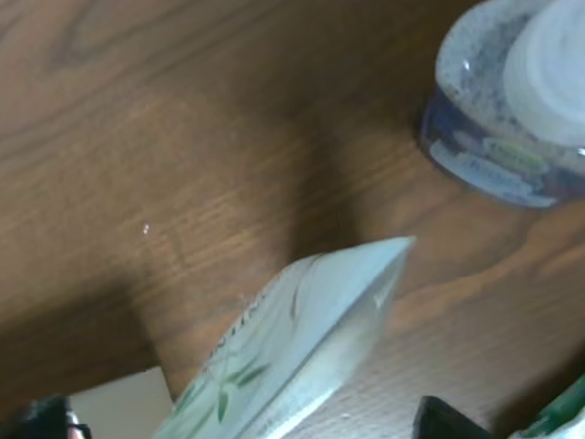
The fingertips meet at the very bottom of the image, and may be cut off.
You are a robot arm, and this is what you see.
vertical aim offset for the bottle, gripper frame (inches): up by 2.1
the bottle depth (inches): 5.1
the bottle side-to-side offset from the gripper axis (inches): right by 3.5
